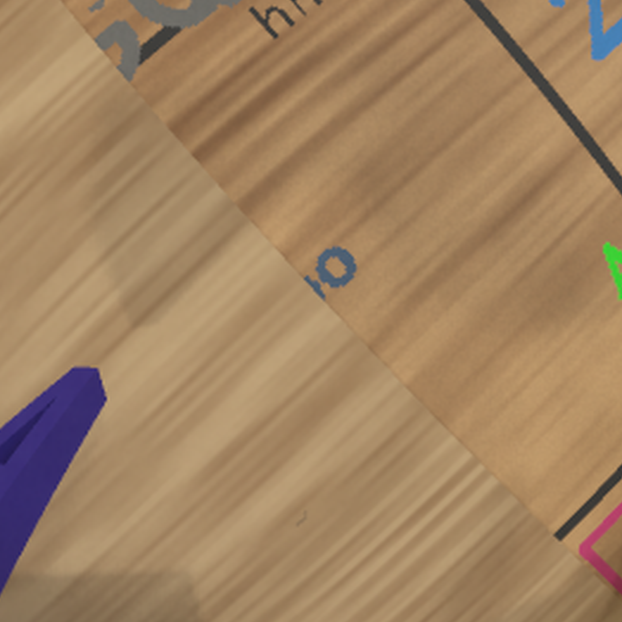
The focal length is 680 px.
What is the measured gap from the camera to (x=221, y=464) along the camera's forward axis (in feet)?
0.42

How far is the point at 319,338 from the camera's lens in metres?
0.13

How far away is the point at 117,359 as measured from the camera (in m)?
0.12

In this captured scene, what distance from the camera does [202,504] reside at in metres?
0.13

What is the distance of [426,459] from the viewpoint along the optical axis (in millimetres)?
132

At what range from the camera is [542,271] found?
5.15 inches

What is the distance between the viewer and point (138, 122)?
0.394ft
